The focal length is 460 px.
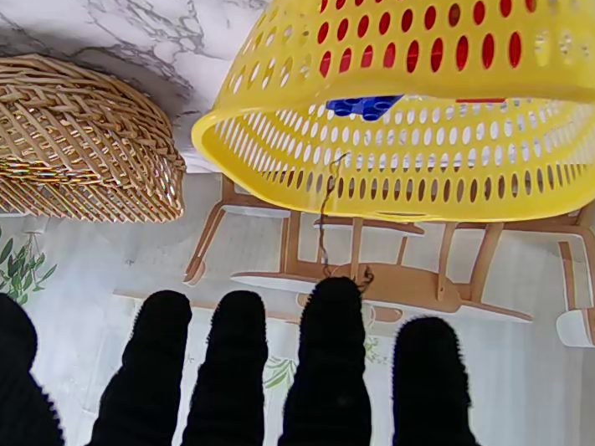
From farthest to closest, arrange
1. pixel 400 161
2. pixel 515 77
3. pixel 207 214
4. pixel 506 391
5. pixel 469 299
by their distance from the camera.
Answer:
pixel 207 214
pixel 469 299
pixel 506 391
pixel 400 161
pixel 515 77

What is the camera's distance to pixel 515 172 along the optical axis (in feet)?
0.918

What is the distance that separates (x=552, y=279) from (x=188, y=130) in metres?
0.559

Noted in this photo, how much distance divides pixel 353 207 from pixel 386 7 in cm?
15.3

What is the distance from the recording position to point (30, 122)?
247 mm

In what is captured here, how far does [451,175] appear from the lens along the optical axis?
0.965 ft

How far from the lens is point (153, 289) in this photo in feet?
2.524

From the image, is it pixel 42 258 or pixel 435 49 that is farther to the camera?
pixel 42 258

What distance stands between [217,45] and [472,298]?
560mm

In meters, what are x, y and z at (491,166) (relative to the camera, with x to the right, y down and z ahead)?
(0.105, -0.030, 0.286)

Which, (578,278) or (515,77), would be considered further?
(578,278)

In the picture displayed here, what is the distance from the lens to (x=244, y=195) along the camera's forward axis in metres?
0.785

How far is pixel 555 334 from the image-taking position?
681mm

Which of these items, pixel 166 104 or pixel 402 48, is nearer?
pixel 402 48

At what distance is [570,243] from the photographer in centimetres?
70.8

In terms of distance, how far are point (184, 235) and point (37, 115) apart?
552 millimetres

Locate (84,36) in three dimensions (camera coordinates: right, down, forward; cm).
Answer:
(-12.1, -10.7, 25.3)

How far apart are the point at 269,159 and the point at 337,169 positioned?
5.0 cm

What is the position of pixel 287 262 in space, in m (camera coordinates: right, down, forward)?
(-0.018, 0.063, 0.726)

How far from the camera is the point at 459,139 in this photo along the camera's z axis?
291mm

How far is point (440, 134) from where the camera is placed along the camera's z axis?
29.4 cm

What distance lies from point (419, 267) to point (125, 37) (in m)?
0.554

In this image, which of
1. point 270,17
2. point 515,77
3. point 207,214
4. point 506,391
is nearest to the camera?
point 515,77
